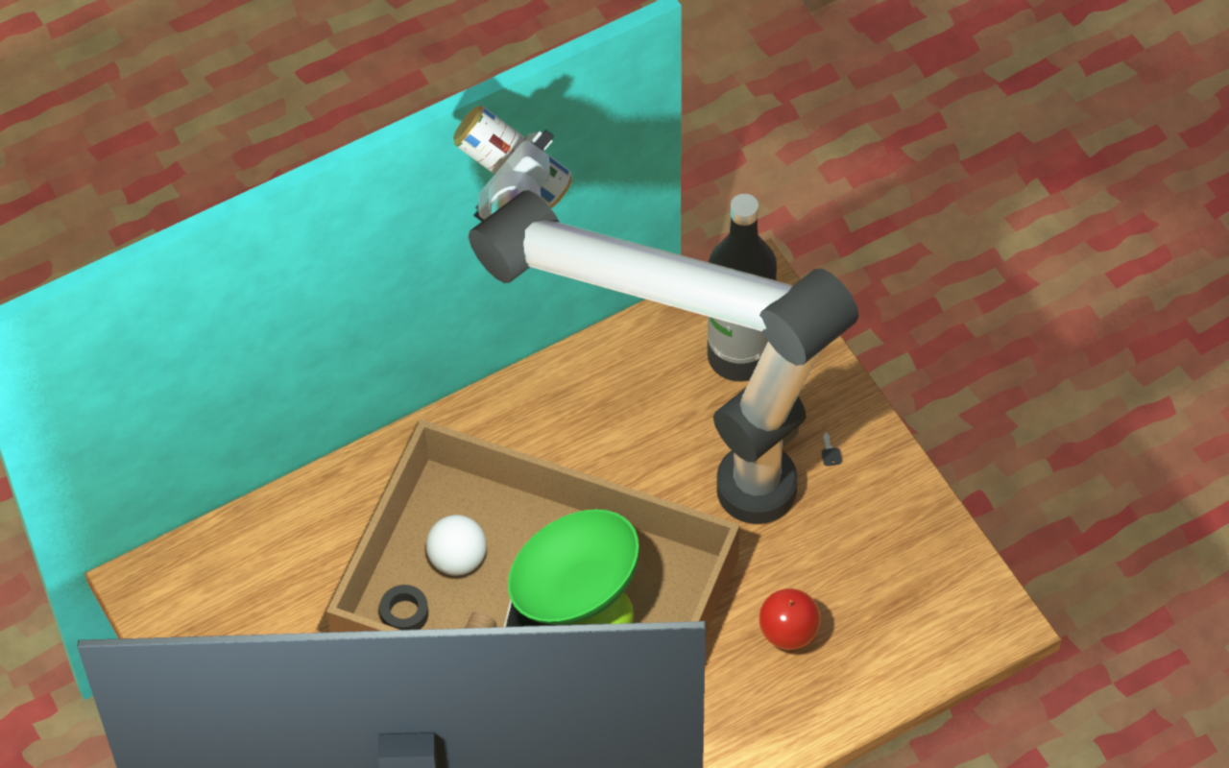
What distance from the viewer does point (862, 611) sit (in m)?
3.721

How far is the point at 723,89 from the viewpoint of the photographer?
16.313 feet

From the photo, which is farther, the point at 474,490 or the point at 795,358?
the point at 474,490

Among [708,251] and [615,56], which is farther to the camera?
[708,251]

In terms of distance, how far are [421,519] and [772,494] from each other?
1.293ft

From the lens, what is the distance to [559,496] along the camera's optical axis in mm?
3783

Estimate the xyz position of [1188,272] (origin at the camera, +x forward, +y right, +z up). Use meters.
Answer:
(4.790, 0.815, 0.159)

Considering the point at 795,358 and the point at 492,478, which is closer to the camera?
the point at 795,358

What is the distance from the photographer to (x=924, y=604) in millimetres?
3724

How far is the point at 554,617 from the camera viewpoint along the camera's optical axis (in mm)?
3637

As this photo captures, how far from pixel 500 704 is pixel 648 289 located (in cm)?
46.7

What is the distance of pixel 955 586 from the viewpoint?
147.06 inches

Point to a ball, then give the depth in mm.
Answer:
(456, 545), 3698 mm

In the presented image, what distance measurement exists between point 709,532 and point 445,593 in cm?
30.0

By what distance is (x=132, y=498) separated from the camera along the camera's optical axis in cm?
413.8

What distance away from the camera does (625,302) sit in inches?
173.09

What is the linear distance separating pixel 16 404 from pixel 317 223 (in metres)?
0.401

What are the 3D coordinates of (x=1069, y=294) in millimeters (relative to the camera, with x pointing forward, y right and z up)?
(4773, 643, 127)
